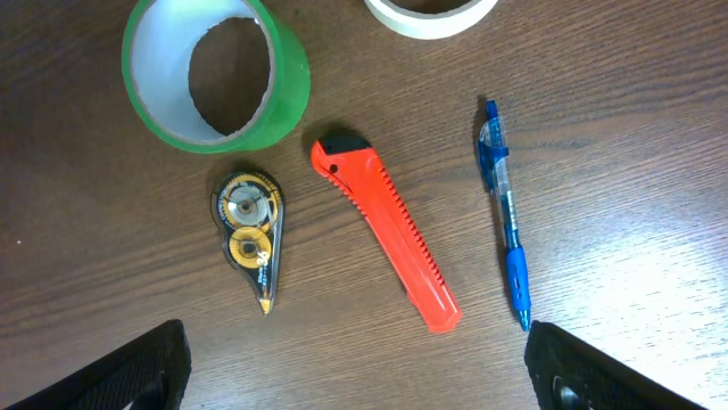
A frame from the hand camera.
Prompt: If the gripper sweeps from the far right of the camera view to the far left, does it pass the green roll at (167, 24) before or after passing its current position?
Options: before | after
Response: after

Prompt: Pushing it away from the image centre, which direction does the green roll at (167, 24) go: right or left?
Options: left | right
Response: left

